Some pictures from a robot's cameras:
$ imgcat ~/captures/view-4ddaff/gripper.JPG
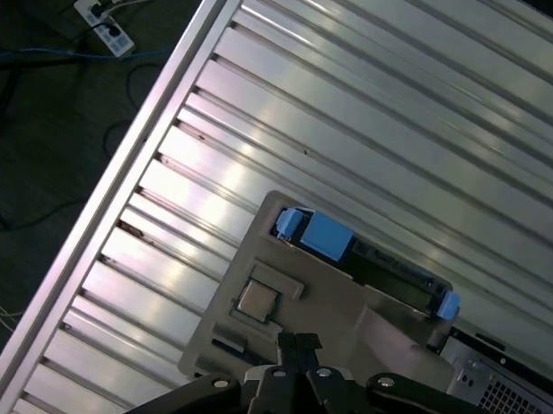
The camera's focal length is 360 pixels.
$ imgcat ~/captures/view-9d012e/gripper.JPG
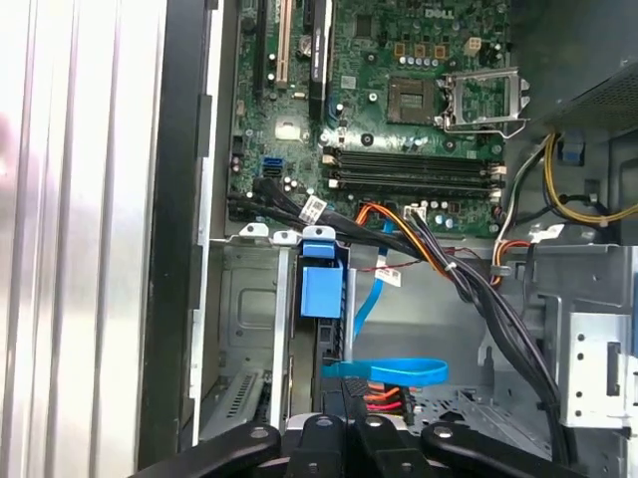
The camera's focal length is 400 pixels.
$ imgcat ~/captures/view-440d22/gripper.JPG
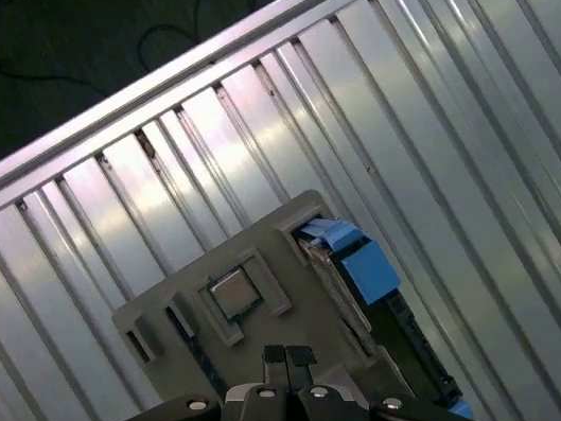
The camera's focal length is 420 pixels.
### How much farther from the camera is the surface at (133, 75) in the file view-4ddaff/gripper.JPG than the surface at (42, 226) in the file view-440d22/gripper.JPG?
32.8 inches

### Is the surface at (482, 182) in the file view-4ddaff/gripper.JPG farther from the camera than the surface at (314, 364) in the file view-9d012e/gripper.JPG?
yes

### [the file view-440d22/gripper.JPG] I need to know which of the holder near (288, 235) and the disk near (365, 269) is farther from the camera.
the holder

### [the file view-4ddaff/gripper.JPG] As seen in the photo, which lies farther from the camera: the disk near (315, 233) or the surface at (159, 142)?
the surface at (159, 142)

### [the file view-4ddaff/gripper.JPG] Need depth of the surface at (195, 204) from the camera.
14.4 inches

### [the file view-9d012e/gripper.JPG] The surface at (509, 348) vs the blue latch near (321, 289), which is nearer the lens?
the blue latch near (321, 289)

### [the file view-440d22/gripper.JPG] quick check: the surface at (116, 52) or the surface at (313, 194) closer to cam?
the surface at (313, 194)

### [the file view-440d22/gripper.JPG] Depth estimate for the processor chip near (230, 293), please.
13.7 inches

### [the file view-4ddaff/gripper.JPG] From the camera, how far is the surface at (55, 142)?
46.0 inches

